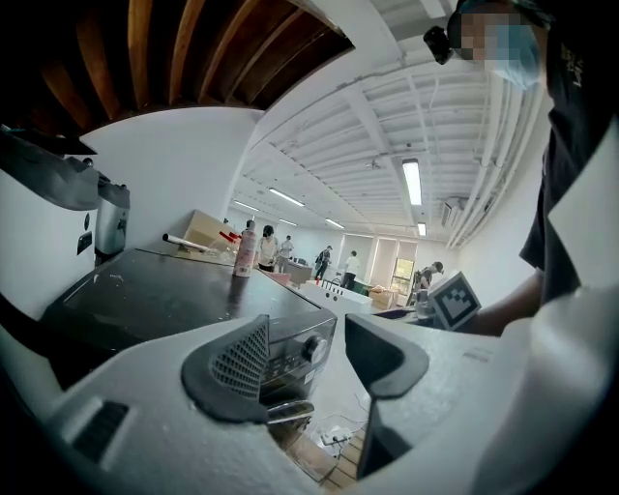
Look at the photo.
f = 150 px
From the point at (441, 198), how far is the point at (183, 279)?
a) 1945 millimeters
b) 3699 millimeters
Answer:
b
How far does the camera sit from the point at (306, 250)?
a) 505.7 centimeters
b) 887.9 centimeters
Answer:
a
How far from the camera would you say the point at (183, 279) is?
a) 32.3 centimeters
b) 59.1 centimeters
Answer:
a
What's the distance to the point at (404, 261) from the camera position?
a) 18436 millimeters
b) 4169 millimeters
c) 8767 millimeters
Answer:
b
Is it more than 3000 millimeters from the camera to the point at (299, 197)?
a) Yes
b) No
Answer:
a
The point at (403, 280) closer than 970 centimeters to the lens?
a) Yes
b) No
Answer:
a
